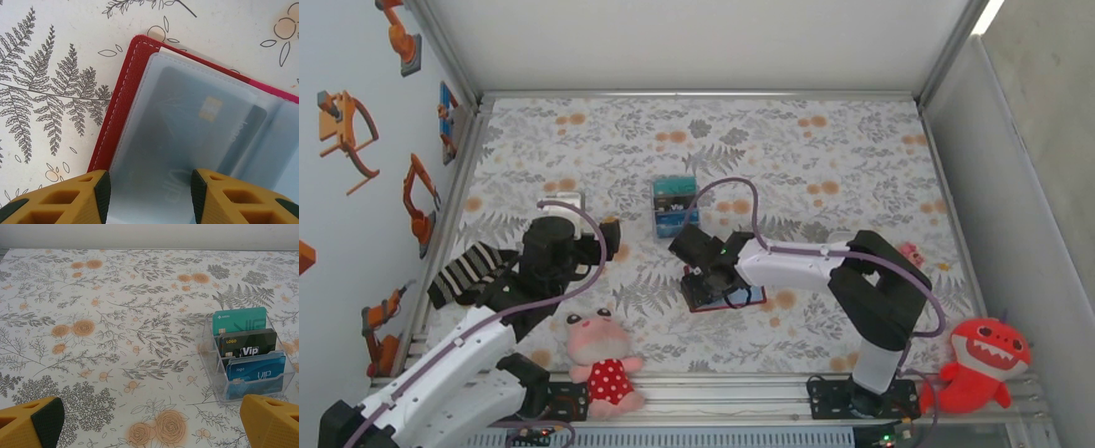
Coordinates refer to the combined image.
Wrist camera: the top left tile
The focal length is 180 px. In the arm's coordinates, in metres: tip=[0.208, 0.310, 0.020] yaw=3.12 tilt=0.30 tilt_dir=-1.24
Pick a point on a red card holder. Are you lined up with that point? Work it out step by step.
Red card holder: at (117, 107)
Going straight down, the gripper lands at: (151, 178)
Error right in the image ≈ -0.018 m
Error up in the image ≈ 0.037 m
Image right, in the arm's axes = (cos(yaw), sin(yaw)) = (cos(3.12), sin(3.12)) = (-1.000, 0.022)
Image up, in the arm's axes = (-sin(yaw), cos(yaw)) = (-0.022, -1.000)
Move = error right · image right + error up · image up = -0.018 · (-1.000, 0.022) + 0.037 · (-0.022, -1.000) = (0.017, -0.037) m
Target = tip + move = (0.208, 0.310) + (0.017, -0.037) = (0.225, 0.273) m
Length of the move = √(0.017² + (-0.037)²) = 0.041 m
Lined up (within 0.02 m)? 0.041 ≥ 0.02, so no
